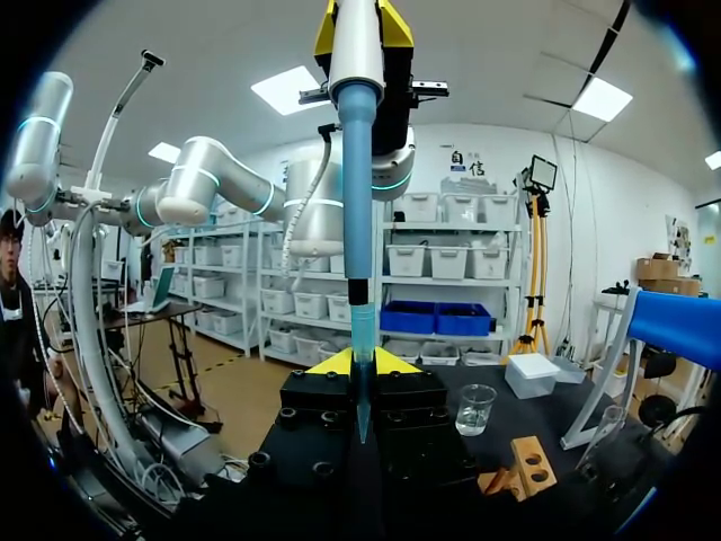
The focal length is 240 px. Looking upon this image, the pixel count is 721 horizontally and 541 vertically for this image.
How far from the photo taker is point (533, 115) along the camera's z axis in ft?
5.420

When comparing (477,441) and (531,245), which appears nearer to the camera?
(477,441)

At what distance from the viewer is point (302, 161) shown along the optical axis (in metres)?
0.333

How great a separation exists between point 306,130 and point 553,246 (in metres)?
3.101

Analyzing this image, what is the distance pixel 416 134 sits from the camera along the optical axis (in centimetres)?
230.8

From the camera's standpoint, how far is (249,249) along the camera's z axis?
2461 mm

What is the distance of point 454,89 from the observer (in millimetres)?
1624

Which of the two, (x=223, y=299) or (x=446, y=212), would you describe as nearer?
(x=446, y=212)

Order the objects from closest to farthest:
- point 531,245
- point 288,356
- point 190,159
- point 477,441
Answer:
1. point 477,441
2. point 190,159
3. point 531,245
4. point 288,356

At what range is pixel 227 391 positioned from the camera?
1.463 metres

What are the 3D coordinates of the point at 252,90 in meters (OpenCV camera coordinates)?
(-1.090, -1.676, 1.660)

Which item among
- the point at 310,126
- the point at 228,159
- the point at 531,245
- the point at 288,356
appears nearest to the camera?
the point at 228,159

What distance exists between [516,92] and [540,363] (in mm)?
2279

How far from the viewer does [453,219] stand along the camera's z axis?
1.730 meters

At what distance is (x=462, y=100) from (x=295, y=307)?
2550 millimetres

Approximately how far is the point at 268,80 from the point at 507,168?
2.480 metres

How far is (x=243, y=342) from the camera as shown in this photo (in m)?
2.331

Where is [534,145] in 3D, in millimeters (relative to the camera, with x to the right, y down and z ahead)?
(1898, -1319, 1920)

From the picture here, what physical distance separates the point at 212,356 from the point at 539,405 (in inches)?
108.09

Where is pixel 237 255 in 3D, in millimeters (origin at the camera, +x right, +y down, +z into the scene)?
(-1367, -89, 2278)

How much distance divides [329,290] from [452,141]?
81.63 inches

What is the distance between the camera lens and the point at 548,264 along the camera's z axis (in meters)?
1.897
